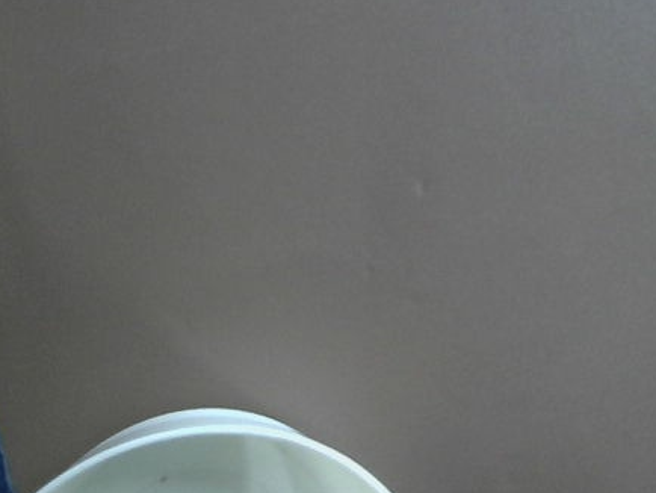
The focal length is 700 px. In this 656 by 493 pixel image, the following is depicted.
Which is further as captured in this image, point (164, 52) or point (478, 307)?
point (478, 307)

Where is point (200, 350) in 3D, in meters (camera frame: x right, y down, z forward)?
(-0.038, 0.030, 0.207)

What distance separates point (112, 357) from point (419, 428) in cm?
9.7

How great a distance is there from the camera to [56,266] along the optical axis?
19.6cm

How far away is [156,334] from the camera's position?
20.4 cm

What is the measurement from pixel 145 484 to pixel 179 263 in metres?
0.064

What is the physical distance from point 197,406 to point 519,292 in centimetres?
10.7

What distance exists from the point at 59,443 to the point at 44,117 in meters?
0.092

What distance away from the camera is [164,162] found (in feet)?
0.652

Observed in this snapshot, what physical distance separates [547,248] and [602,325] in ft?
0.111

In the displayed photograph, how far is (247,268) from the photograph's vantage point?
0.207m

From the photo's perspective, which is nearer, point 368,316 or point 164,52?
point 164,52

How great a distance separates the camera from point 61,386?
0.655 feet

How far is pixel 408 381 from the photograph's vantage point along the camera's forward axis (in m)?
0.223

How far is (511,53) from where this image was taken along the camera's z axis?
0.714 feet

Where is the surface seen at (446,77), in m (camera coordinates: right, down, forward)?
(0.036, -0.051, 0.214)

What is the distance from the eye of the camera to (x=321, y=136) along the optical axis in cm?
20.8

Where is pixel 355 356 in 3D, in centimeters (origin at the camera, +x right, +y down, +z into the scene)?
(0.9, 3.4, 21.8)

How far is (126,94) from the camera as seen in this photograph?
0.194 metres

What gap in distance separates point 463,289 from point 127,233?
104mm

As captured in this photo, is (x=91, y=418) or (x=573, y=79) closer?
(x=91, y=418)
